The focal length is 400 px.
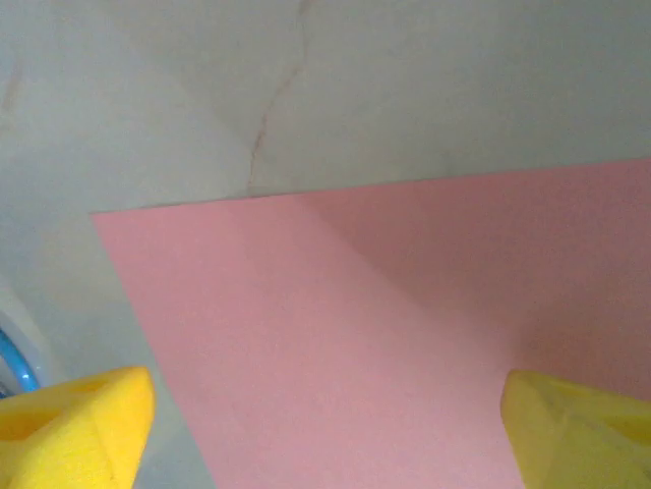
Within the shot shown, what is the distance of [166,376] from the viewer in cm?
18.5

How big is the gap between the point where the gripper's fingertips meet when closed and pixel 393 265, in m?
0.034

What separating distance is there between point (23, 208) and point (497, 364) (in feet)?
0.669

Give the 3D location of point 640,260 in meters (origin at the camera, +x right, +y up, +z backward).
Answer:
(0.060, -0.003, -0.075)

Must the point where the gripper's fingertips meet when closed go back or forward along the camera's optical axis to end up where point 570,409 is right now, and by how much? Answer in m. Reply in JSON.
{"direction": "back", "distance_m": 0.023}

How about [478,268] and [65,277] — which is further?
[65,277]

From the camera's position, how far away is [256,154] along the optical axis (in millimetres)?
107

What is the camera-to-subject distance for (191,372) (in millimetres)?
172

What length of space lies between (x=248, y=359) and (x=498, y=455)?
87mm

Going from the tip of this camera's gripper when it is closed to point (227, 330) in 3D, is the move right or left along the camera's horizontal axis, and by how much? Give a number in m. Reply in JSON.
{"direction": "left", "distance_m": 0.037}

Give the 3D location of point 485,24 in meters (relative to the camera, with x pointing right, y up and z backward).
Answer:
(0.029, 0.039, -0.071)

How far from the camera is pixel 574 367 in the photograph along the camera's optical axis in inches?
3.55

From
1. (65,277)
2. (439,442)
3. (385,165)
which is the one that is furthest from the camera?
(65,277)

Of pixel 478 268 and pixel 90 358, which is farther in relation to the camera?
pixel 90 358

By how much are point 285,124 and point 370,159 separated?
0.024m

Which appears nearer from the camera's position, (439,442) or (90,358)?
(439,442)

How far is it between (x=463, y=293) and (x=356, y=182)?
3.7cm

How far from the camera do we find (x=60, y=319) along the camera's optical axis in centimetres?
21.6

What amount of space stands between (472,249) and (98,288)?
0.164 m

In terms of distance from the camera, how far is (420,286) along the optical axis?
10.0 centimetres

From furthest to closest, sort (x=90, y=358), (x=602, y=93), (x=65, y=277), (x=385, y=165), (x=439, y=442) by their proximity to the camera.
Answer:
(x=90, y=358) → (x=65, y=277) → (x=439, y=442) → (x=385, y=165) → (x=602, y=93)

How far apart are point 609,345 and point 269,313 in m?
0.092

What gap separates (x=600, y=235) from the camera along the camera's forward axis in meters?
0.076

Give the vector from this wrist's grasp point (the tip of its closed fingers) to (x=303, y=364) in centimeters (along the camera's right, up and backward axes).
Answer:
(-0.8, -0.7, -4.0)

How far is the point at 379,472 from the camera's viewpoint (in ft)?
0.459

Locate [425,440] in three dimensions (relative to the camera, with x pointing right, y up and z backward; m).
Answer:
(0.032, -0.060, -0.123)

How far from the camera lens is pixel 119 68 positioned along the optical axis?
116 millimetres
